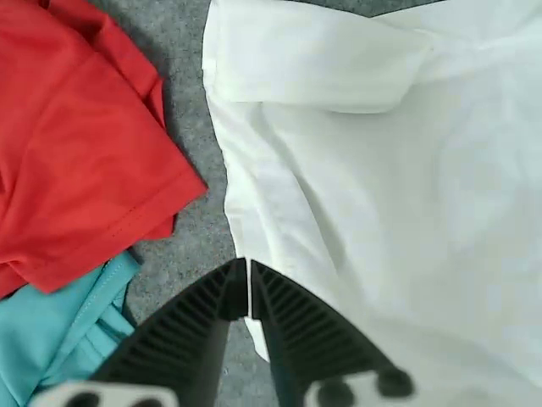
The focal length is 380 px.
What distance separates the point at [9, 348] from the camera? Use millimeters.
About 202 millimeters.
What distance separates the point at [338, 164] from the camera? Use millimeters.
About 230 millimeters.
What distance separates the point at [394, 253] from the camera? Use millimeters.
About 230 millimeters.
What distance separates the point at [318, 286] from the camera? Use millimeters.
About 214 millimeters.
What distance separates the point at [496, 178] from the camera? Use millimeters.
About 225 millimeters.
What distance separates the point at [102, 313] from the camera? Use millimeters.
About 225 millimeters.
